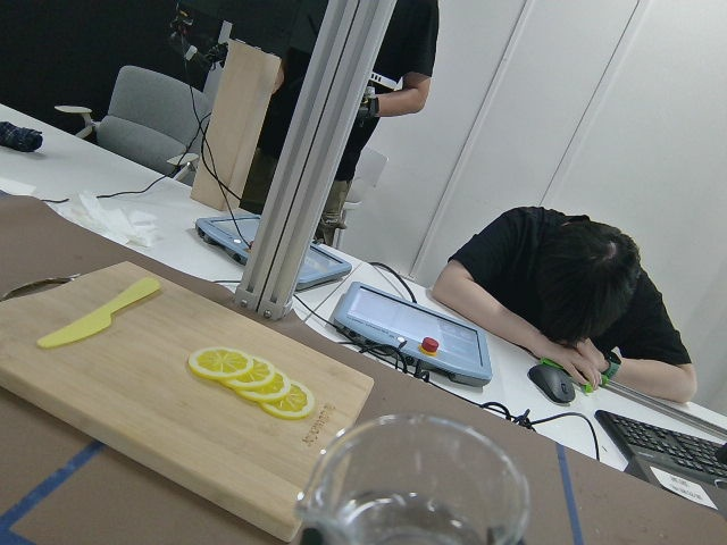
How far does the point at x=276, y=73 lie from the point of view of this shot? 128 centimeters
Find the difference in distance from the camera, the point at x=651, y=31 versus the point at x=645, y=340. 90 centimeters
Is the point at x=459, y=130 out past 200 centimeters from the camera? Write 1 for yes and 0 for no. 1
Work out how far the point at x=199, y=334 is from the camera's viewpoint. 54 centimeters
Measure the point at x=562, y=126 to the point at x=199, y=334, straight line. 216 centimeters
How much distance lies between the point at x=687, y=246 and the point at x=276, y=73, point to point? 198 centimeters
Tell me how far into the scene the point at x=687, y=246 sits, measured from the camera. 232 centimeters
